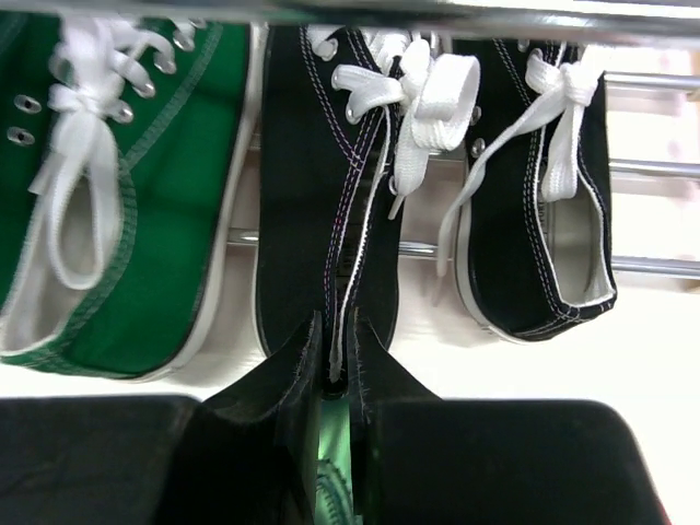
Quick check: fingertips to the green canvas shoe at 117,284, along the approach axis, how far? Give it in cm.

2.1

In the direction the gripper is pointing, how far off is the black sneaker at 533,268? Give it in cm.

2.4

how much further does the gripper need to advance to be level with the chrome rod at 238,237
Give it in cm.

8.1

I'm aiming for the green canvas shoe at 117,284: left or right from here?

left

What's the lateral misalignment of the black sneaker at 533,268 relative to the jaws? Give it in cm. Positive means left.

-7.5

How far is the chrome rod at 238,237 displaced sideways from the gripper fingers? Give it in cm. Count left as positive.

5.6

